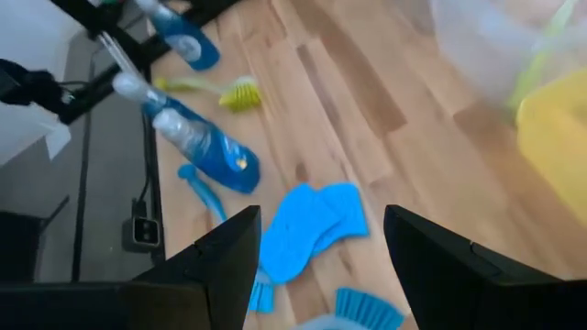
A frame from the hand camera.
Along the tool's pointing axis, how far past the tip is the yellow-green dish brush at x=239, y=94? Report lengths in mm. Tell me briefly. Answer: Something like 394mm.
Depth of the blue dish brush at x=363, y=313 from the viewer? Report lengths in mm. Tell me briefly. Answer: It's about 302mm away.
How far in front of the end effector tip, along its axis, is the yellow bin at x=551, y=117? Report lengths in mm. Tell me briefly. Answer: 210mm along the approach axis.
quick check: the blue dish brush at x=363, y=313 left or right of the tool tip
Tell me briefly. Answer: Confirmed: right.
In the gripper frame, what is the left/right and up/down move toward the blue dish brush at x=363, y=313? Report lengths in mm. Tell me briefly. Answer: The gripper should go 55mm right and 192mm down.
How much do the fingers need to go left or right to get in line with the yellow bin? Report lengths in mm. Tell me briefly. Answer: Close to 252mm right.
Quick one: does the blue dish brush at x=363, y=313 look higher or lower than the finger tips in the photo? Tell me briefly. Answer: In the photo, the blue dish brush at x=363, y=313 appears lower than the finger tips.
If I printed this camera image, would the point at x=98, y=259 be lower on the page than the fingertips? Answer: Yes.
